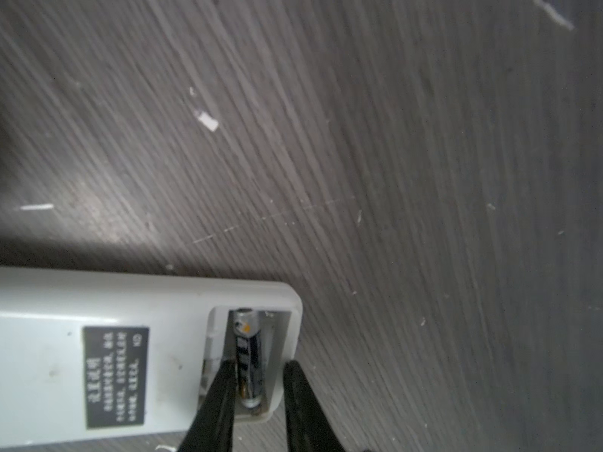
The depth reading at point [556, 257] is 0.137 metres.
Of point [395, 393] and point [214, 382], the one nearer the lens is point [214, 382].
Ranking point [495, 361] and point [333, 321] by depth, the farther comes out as point [495, 361].
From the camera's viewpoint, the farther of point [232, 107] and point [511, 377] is point [511, 377].
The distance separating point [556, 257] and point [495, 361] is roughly 0.057 metres.
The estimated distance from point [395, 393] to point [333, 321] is 0.059 metres.
